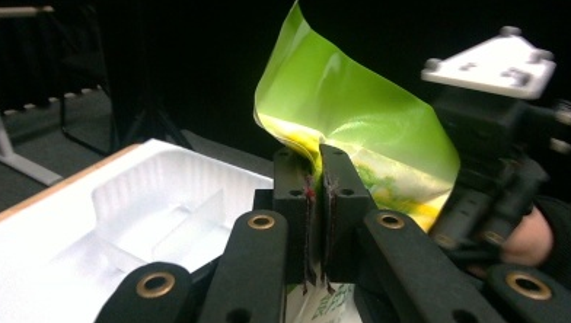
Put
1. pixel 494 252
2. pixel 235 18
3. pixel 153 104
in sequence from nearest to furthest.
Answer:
pixel 494 252 → pixel 235 18 → pixel 153 104

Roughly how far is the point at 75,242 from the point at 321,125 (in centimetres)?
38.2

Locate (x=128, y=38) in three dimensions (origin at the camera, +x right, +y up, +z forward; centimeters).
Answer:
(-65.2, 51.2, 129.3)

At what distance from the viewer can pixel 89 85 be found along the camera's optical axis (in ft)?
7.30

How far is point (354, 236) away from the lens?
7.9 centimetres

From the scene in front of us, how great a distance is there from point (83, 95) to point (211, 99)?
4.183 ft

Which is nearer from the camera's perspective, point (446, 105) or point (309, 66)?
point (309, 66)

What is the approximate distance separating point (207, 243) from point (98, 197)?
0.14 meters

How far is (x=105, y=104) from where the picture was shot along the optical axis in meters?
2.08

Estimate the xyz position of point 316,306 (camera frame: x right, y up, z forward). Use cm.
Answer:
(0.9, -4.4, 9.5)

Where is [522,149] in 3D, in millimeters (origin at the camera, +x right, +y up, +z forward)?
(142, 7, 192)

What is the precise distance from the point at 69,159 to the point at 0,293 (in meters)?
1.45

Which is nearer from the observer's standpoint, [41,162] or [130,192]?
[130,192]

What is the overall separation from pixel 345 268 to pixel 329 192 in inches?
0.81

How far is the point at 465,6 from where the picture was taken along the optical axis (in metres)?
0.92

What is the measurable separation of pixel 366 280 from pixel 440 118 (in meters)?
0.16

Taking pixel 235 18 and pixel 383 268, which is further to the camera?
pixel 235 18

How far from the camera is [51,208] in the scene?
0.42 m

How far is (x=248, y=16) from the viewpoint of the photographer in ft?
4.07

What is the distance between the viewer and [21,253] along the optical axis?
0.35 meters

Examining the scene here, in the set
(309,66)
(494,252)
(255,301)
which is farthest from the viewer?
(494,252)

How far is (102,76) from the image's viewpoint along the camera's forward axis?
4.706ft

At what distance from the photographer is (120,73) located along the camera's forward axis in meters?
1.33
